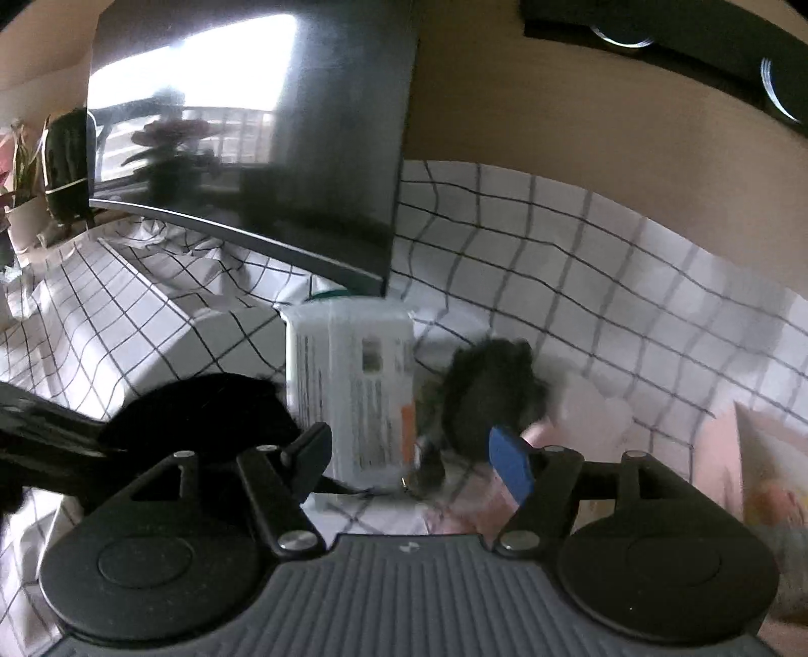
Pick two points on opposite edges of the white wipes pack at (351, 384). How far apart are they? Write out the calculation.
Physical size ~ 11.7 cm
Opposite edges: (347, 297), (357, 486)
Size in pixels = sqrt((357 - 347)**2 + (486 - 297)**2) = 189 px
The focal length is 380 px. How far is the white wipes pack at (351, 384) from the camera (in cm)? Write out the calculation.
Distance from the camera = focal length * physical size / size in pixels = 380 * 11.7 / 189 = 23.5 cm
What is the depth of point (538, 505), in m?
0.067
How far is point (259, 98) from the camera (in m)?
0.259
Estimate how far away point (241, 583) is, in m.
0.045
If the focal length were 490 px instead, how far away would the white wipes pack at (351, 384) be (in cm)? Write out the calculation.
Distance from the camera = focal length * physical size / size in pixels = 490 * 11.7 / 189 = 30.3 cm
